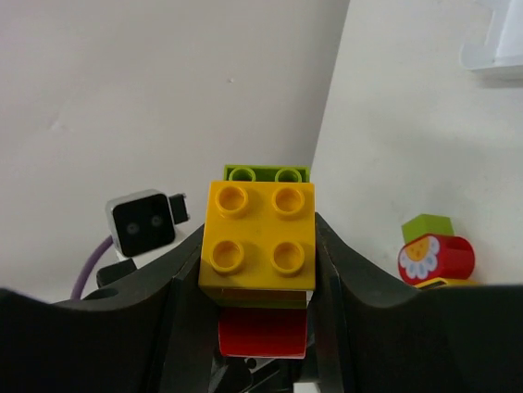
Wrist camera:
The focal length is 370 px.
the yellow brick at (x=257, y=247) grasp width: 3 cm
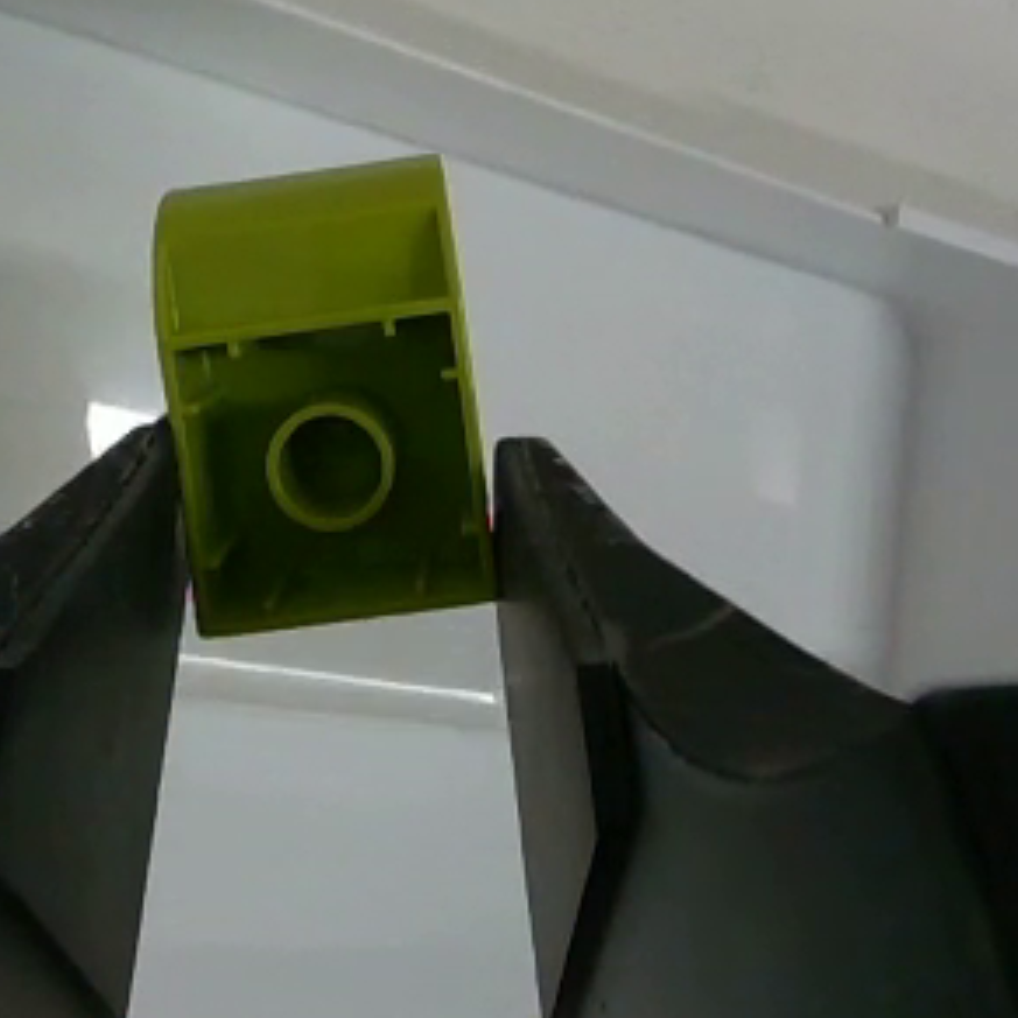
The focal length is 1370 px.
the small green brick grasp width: 3 cm
